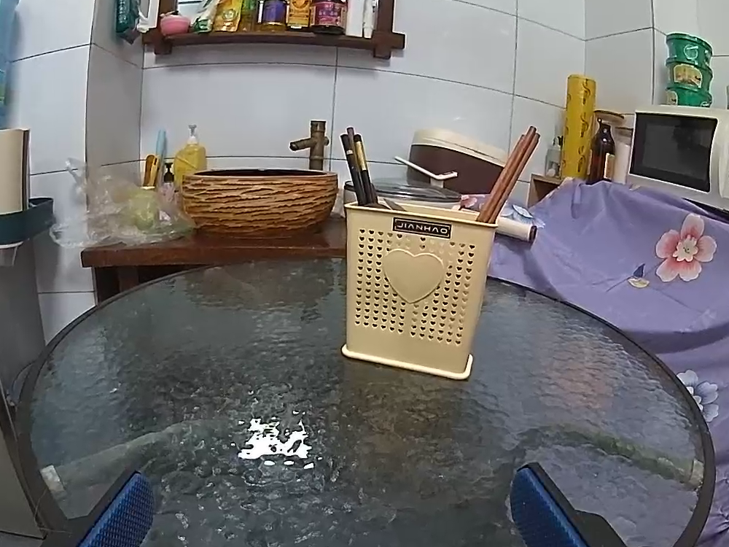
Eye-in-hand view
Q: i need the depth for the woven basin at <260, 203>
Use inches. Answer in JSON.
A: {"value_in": 36.0}
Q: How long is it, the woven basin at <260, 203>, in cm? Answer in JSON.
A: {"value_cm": 35.9}
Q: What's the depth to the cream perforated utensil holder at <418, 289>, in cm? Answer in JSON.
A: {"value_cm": 41.0}
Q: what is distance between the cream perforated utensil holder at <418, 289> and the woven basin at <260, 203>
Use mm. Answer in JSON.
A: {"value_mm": 608}
